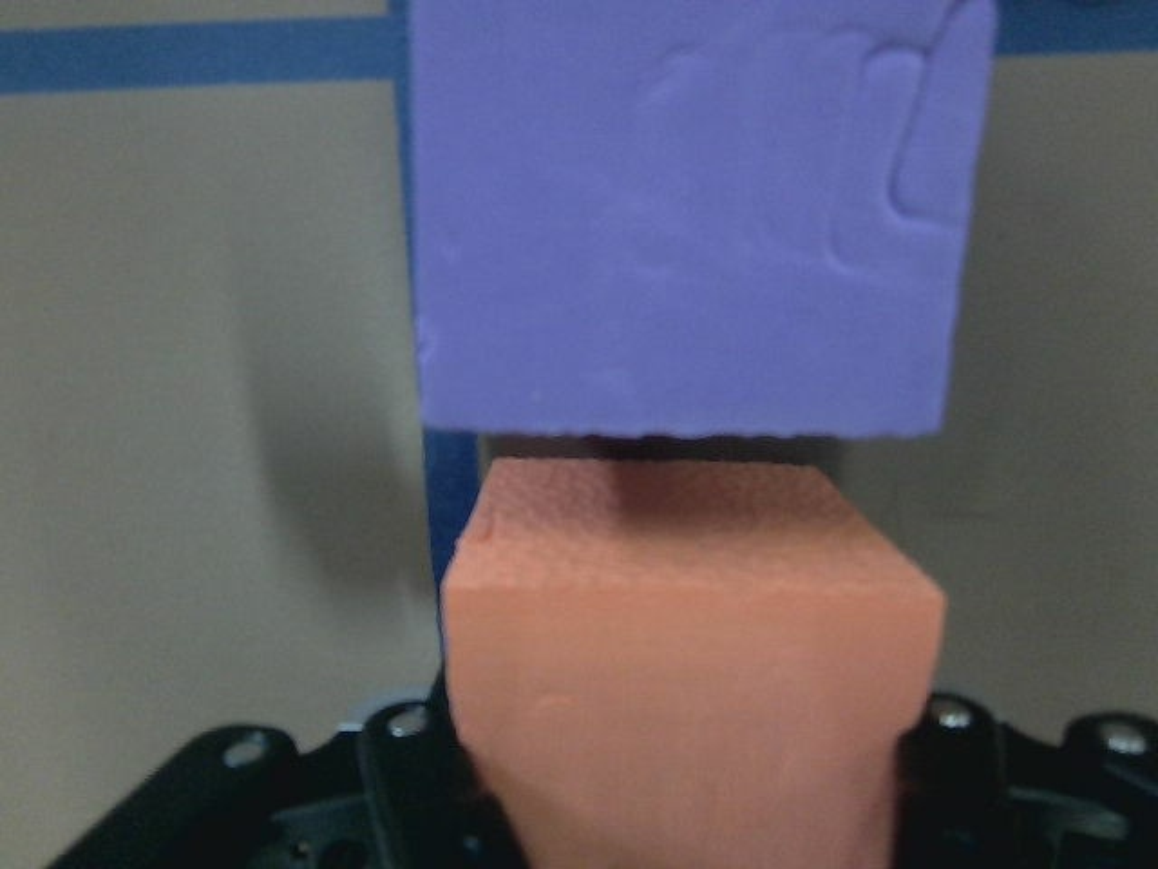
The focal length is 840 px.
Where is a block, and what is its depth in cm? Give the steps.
Position in the image: (693, 647)
Opposite edges: (447, 664), (932, 664)
Apparent size = 932 - 447 = 485 px
True size ~ 6.2 cm
Depth = focal length * true size / apparent size = 840 * 6.2 / 485 = 10.7 cm
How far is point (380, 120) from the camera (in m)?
0.153
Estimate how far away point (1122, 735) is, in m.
0.106
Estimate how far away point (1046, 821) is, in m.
0.102
